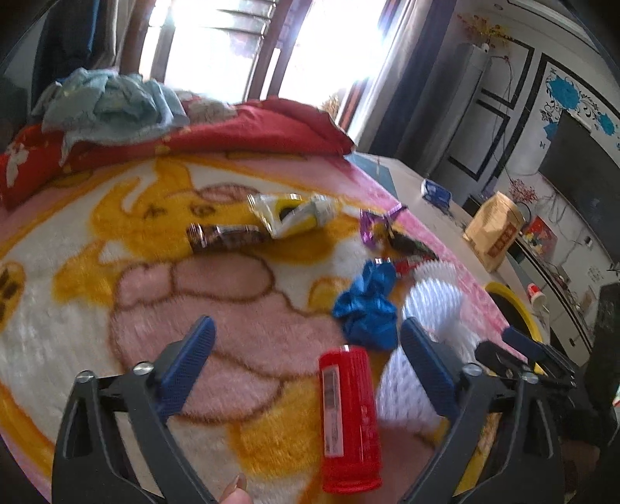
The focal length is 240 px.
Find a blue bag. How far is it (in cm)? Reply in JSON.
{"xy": [368, 306], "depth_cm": 17.8}
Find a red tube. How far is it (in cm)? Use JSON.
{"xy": [349, 419], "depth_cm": 10.9}
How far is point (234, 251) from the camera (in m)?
0.212
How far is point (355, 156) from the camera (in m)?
1.126
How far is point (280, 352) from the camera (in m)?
0.156
